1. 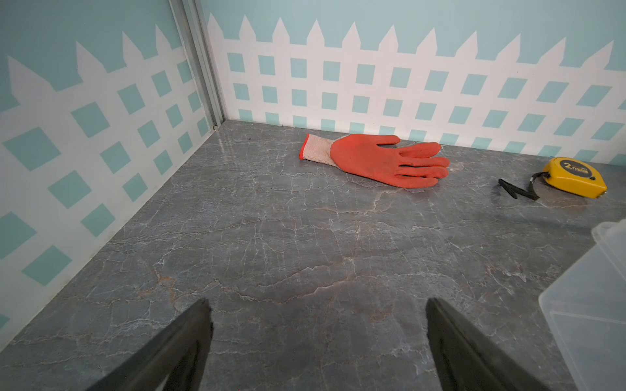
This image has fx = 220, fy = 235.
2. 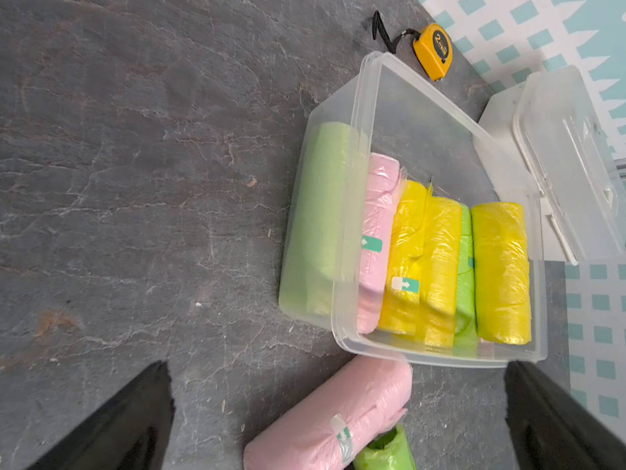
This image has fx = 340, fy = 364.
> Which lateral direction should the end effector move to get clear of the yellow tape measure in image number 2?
left
